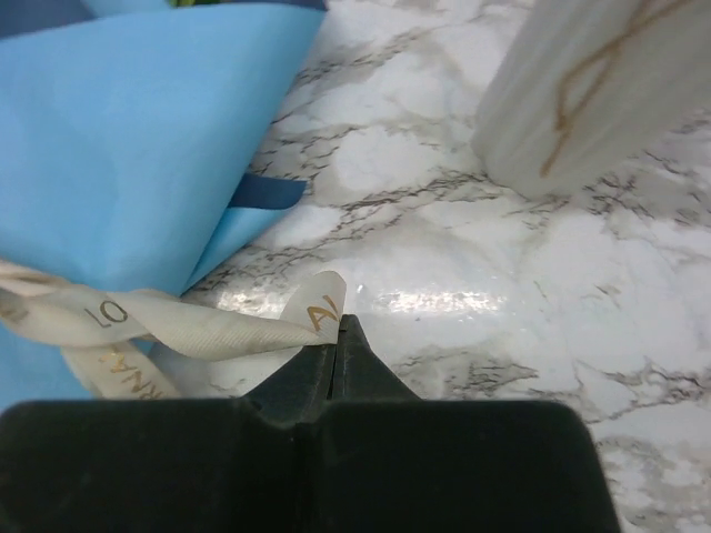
How far does the surface at (538, 89) lie from the point of view of this shot?
Answer:
18.1 centimeters or so.
Does the gap between the lens and the surface at (521, 54) exceed 24 centimeters? Answer yes or no.
Answer:
No
What's the camera-distance offset of the surface at (404, 304) beyond the surface at (49, 144)?
Answer:
The surface at (404, 304) sits 5.7 centimeters further back.
Tell me the distance from the camera to the surface at (406, 350).
Answer:
It's about 24.9 centimeters away.
Please tell me the depth of the surface at (601, 364) as seen from the camera.
Answer:
The camera is 25.0 centimeters from the surface at (601, 364).
From where this photo was taken, how far away is the surface at (663, 193)?
Answer:
Its depth is about 26.9 centimeters.
Using depth, how far is the surface at (601, 364) from the surface at (404, 304)?
Answer:
Looks like 11.9 centimeters.
Can you estimate how far the surface at (521, 54) is from the surface at (406, 350)?
Answer:
I'd say 15.9 centimeters.
